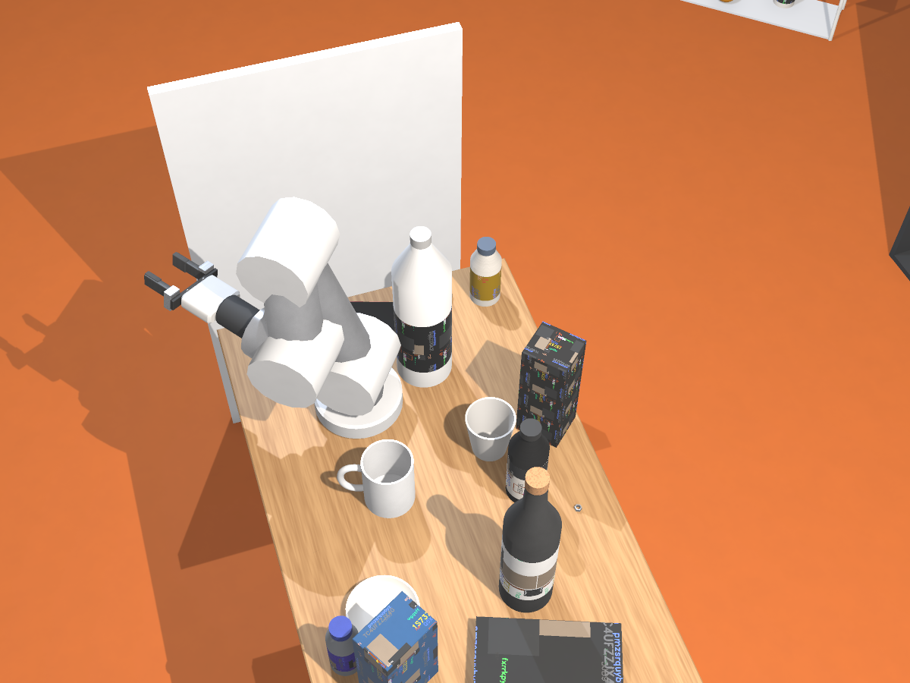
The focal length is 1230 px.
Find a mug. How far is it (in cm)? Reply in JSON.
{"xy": [384, 469], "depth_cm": 182.3}
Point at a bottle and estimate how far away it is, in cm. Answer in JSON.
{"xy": [341, 646], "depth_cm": 158.3}
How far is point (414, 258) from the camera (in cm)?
173.1
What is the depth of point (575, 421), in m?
1.899
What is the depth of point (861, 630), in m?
2.392
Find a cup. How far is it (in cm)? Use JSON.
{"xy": [490, 425], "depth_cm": 187.0}
